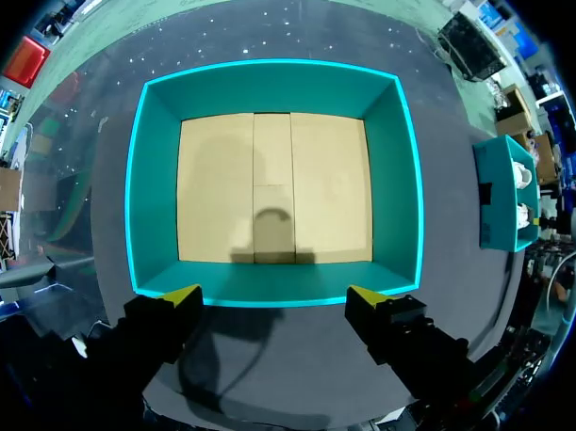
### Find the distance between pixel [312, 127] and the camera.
33.5 cm.

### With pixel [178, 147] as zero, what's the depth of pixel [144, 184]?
-9.7 cm.

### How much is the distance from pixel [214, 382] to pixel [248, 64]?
62.7 cm.

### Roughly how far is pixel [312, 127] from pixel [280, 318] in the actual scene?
35.7 cm.

